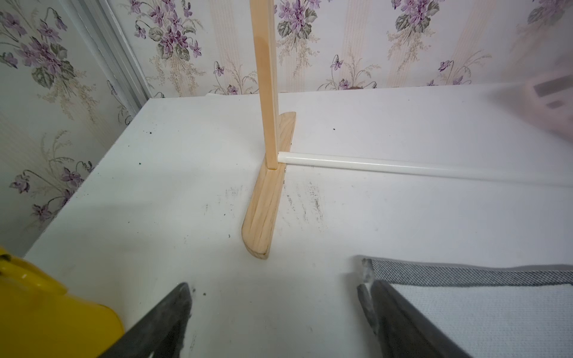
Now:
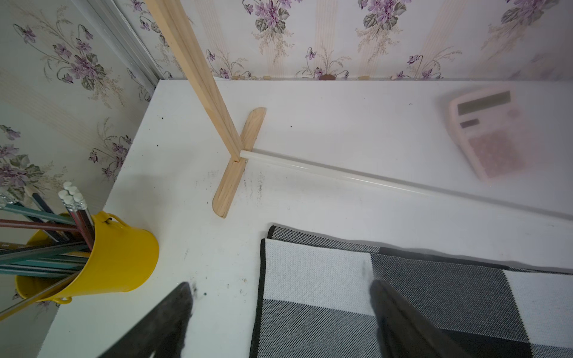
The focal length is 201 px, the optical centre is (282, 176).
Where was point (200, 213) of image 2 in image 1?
[217, 256]
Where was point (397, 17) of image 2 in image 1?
[430, 18]
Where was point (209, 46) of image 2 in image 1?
[218, 58]
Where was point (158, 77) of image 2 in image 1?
[147, 97]
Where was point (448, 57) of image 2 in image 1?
[479, 62]
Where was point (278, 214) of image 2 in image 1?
[361, 240]
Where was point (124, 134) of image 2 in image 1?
[87, 160]
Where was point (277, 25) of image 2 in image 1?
[303, 29]
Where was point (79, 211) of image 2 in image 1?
out of view
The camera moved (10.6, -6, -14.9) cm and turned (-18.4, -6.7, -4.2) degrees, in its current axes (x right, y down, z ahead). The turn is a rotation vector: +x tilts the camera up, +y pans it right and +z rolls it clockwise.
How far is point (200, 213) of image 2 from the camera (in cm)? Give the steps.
Match in image 1: (217, 256)
Lens distortion: small
Corrected for the turn = (217, 256) rotated by (18.4, 6.7, 4.2) degrees = (243, 183)
Shift in x = 243 − 200 = 43 px
Pixels from centre = 243 − 282 = -39 px
Depth = (focal length × move right − pixels from centre × move ahead) ÷ shift = (201 × 10.6 − (-39) × (-14.9)) ÷ 43 = (2130.6 − 581.1) ÷ 43 = 1549.5 ÷ 43 = 36.0 cm
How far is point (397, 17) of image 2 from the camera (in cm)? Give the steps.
Match in image 1: (430, 18)
Lens distortion: small, but non-square pixels can throw off triangulation
Estimated depth ≈ 37.4 cm
